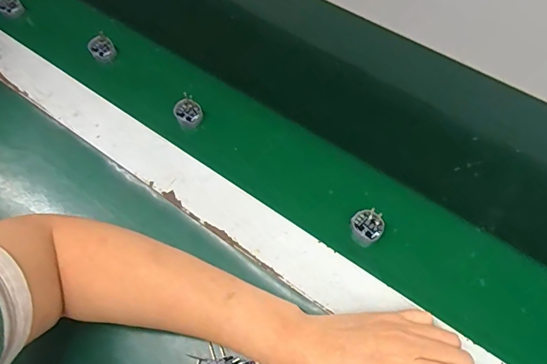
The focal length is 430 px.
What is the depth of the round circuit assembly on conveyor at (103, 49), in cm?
50.3
